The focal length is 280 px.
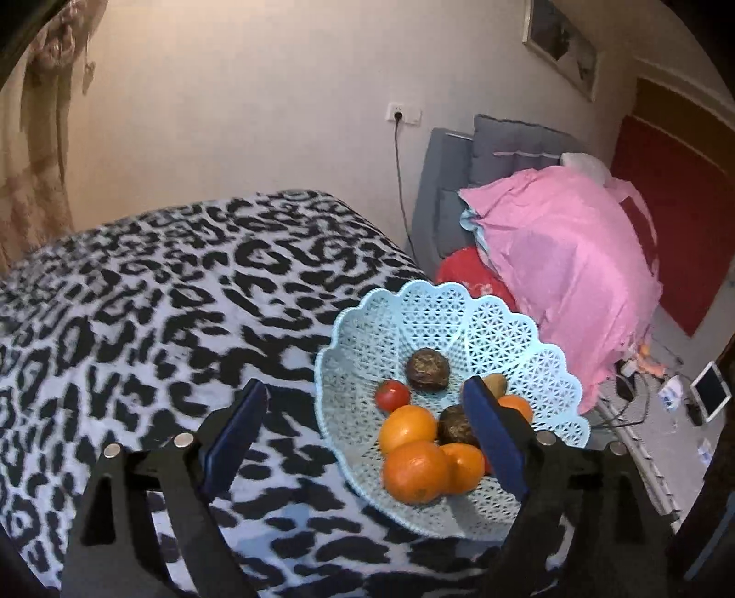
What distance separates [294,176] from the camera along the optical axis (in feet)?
3.515

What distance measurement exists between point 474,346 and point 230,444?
9.26 inches

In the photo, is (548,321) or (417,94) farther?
(417,94)

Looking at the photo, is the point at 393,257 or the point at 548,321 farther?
the point at 548,321

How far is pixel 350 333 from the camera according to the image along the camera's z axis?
0.688ft

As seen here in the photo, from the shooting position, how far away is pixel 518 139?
1073 millimetres

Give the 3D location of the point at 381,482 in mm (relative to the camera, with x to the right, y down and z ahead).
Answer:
(10, 98, 134)

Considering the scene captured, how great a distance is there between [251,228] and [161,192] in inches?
34.30

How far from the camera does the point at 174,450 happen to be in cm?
6.1

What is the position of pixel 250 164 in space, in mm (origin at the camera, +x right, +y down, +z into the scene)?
(-454, -553, 964)

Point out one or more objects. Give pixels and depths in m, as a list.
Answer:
- leopard-print cloth (161, 313): 0.230 m
- pink blanket (565, 258): 0.755 m
- dark wrinkled fruit (428, 369): 0.217 m
- small tomato (392, 394): 0.198 m
- grey sofa (441, 193): 1.221 m
- pale blue lattice basket (506, 331): 0.248 m

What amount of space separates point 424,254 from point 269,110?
0.993 meters

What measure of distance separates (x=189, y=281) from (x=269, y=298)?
100 mm

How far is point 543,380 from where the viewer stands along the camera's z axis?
0.214 meters

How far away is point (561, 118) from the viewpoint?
4.439ft

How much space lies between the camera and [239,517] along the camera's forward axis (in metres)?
0.127

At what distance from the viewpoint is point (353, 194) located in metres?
1.231
